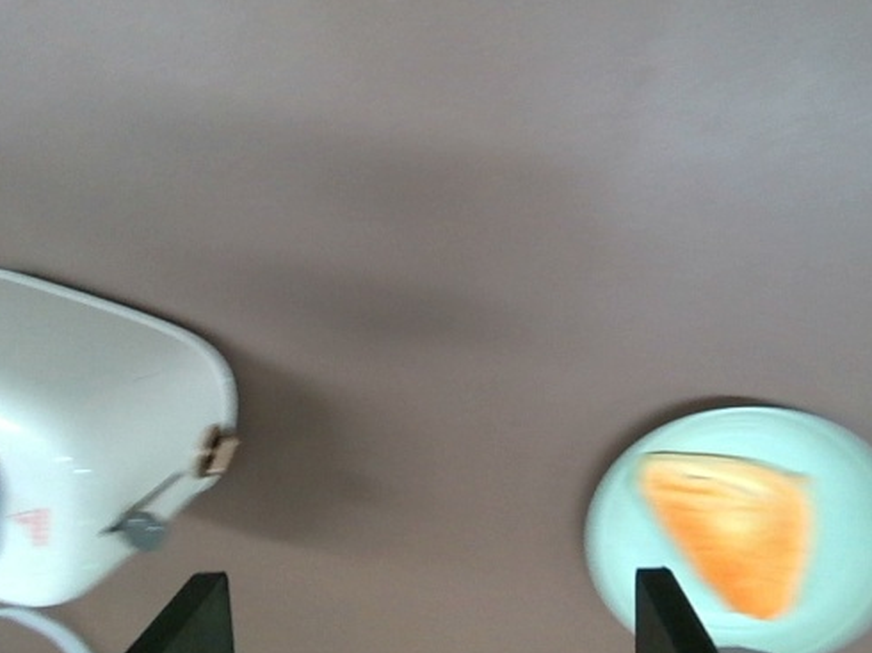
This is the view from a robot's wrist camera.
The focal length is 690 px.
<question>Give me the width of the orange-crusted bread slice, please.</question>
<answer>Roughly 10.2 centimetres.</answer>
<question>Roughly how far is the orange-crusted bread slice at column 732, row 527 from the plate at column 618, row 524 in the actual scene?</question>
<answer>Just about 7.8 centimetres.</answer>
<question>In this image, which is closer: the toaster button or the orange-crusted bread slice?</question>
<answer>Looks like the toaster button.</answer>
